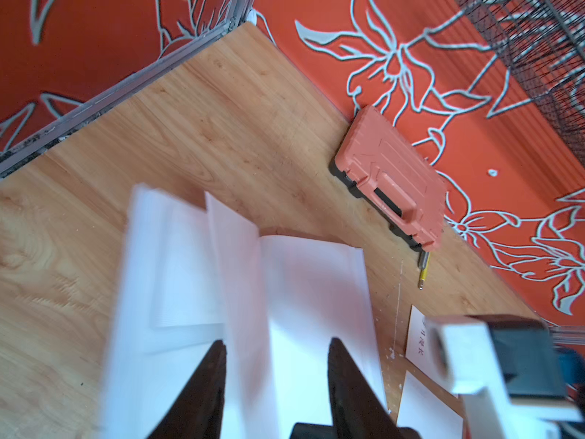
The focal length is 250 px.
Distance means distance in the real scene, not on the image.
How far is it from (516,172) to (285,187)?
0.477 metres

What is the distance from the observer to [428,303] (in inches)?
20.68

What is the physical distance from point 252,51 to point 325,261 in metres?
0.412

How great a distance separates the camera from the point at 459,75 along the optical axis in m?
0.458

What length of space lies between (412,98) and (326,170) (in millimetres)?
226

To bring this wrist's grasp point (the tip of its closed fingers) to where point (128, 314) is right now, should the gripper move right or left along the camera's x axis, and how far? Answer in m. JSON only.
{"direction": "left", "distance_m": 0.174}

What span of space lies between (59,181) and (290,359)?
34.7 centimetres

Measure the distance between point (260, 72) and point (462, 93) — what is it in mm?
382

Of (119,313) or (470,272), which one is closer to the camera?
(119,313)

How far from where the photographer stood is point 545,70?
1.339 ft

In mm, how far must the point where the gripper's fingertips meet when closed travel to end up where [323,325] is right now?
303

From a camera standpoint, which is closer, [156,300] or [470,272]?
[156,300]

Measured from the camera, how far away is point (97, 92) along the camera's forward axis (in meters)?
0.308

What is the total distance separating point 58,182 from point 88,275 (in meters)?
0.107

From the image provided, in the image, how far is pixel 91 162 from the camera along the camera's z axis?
0.926 ft

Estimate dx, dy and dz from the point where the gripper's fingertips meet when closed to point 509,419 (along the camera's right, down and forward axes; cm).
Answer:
(10.6, 3.8, 2.7)

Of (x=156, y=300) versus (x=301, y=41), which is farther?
(x=301, y=41)

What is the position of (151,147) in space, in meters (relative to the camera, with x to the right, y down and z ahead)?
(-0.197, -0.094, 0.325)

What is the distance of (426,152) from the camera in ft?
1.891

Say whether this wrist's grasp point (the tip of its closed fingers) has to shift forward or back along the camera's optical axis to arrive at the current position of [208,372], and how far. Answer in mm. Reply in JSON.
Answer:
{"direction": "back", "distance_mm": 21}

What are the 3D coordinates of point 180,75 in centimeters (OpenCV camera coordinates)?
(-18.4, -22.0, 38.4)

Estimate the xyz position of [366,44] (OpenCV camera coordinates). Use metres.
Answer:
(0.140, -0.315, 0.477)

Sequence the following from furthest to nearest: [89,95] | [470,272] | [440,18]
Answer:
[470,272]
[440,18]
[89,95]

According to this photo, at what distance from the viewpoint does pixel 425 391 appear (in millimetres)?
449

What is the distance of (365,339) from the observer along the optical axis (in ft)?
1.355

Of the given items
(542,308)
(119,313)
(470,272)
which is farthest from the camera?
(542,308)

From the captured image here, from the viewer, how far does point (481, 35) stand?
1.336 ft
